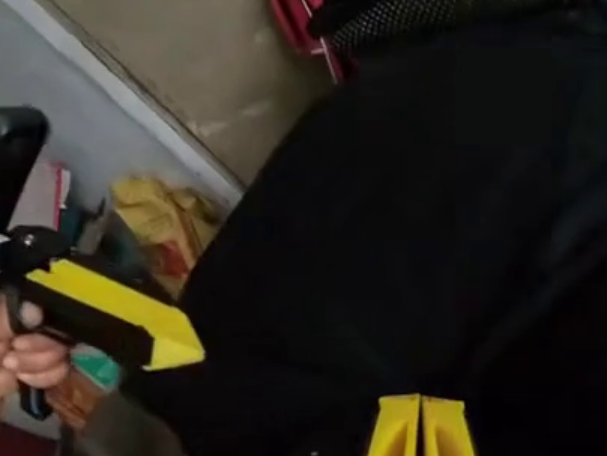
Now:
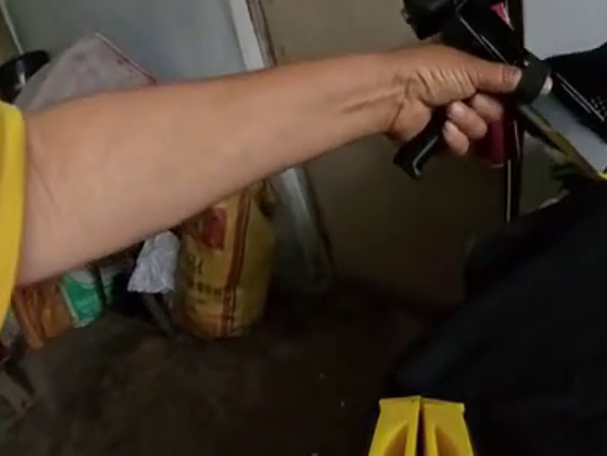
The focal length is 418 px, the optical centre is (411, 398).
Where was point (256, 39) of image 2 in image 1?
[124, 84]
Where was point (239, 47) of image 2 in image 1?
[113, 99]
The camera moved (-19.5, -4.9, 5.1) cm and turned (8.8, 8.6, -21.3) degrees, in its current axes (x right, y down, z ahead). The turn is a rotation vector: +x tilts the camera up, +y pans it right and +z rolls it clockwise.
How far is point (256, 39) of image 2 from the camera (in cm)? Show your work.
In image 1: (124, 84)
Lens distortion: too large to triangulate
Depth by eye ≈ 95.5 cm
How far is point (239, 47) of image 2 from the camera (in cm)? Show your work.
In image 1: (113, 99)
Lens distortion: too large to triangulate
Depth by eye ≈ 95.3 cm
